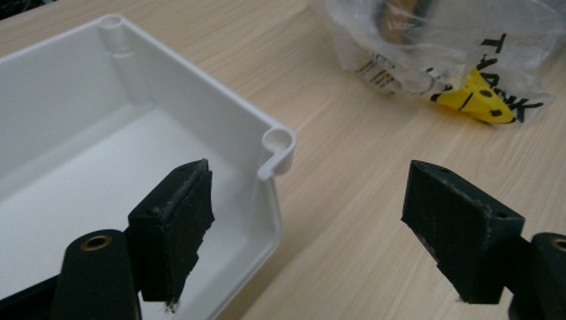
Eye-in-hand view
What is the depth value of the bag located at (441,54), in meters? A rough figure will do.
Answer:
0.24 m.
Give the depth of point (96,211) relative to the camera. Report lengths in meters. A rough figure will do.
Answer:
0.22 m.
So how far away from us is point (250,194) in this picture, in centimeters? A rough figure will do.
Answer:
23 cm.
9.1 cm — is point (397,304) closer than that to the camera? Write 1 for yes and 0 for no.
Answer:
0
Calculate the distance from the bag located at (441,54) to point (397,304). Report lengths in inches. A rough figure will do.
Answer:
8 in.
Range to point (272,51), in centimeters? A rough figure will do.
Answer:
34 cm.
